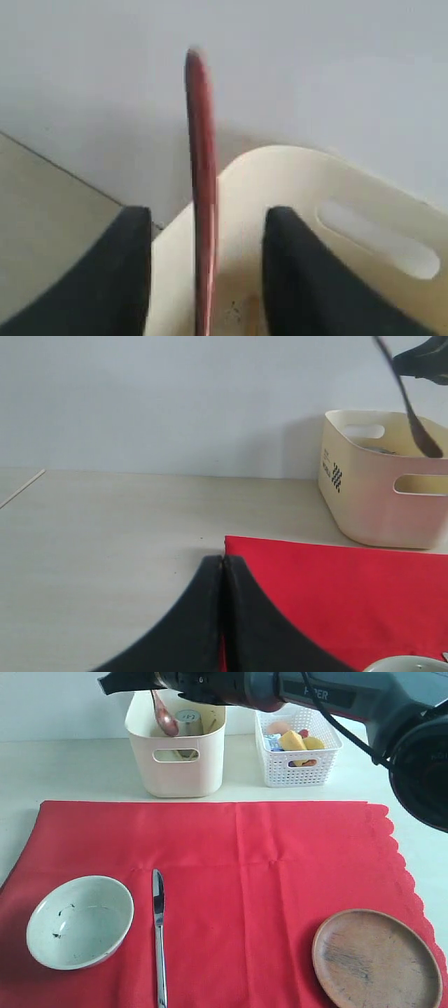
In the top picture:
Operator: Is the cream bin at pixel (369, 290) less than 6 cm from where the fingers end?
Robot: yes
